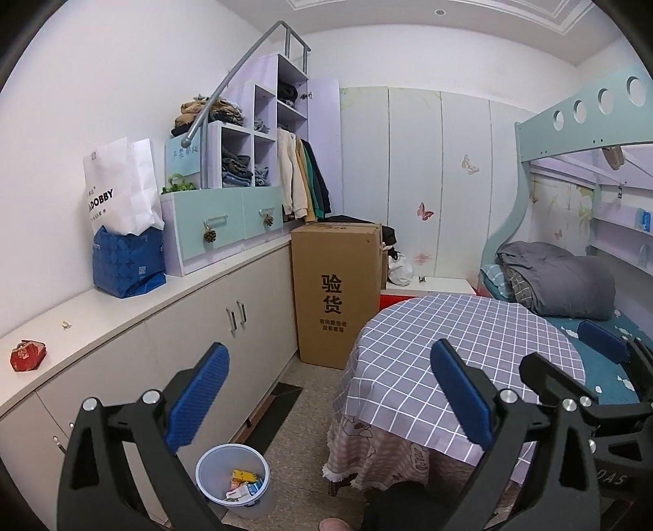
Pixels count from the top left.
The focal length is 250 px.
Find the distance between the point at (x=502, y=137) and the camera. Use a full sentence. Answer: The point at (x=502, y=137) has a depth from the camera of 1.32 m.
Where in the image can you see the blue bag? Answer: (x=126, y=261)
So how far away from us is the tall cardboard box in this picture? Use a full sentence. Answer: The depth at the tall cardboard box is 1.31 m.
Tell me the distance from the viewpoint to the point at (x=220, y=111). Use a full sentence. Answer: The point at (x=220, y=111) has a depth from the camera of 0.84 m.
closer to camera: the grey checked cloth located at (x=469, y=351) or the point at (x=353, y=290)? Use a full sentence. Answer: Between the point at (x=353, y=290) and the grey checked cloth located at (x=469, y=351), the nearer to the camera turns out to be the grey checked cloth located at (x=469, y=351).
